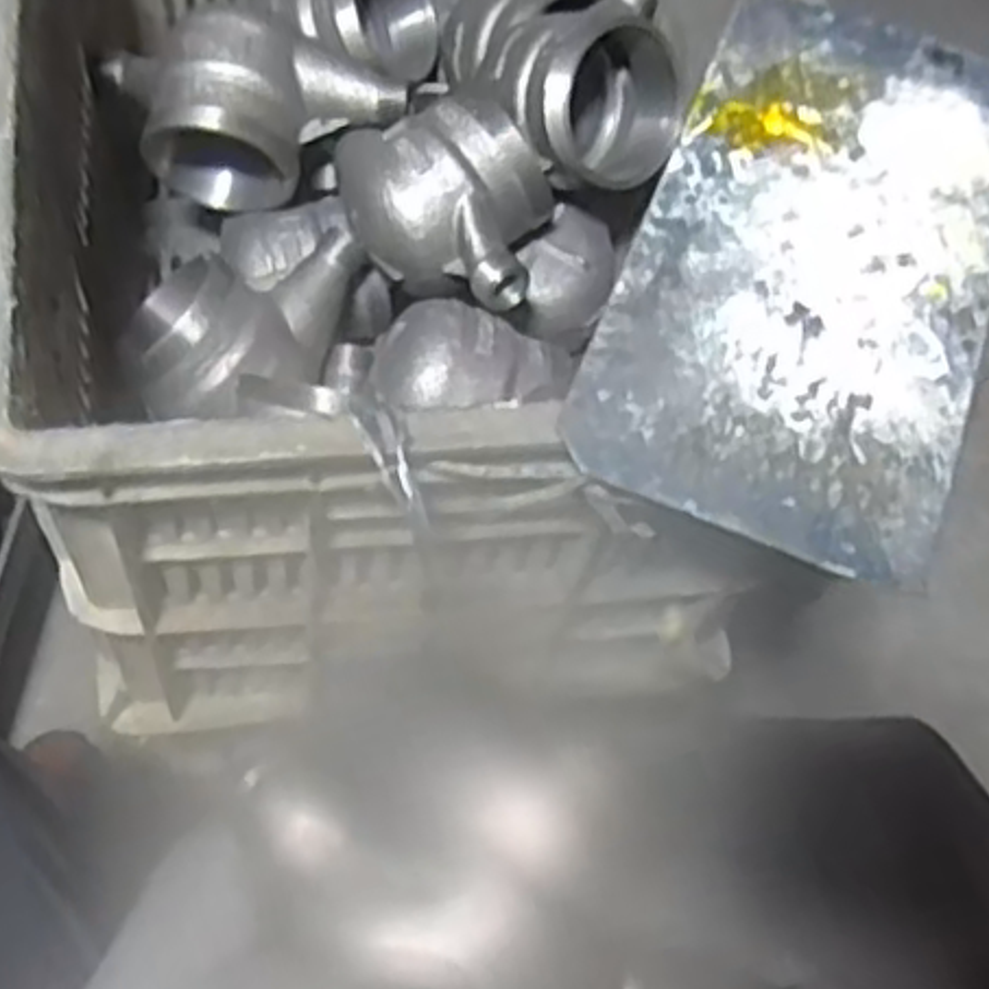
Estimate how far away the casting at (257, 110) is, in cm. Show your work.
Edge pixels: (170, 191), (345, 57)
Real size ~ 11.3 cm
Size in the image = sqrt((345 - 170)**2 + (191 - 57)**2) = 220 px
Focal length ~ 1250 px
Depth = focal length * real size / size in the image = 1250 * 11.3 / 220 = 64.2 cm
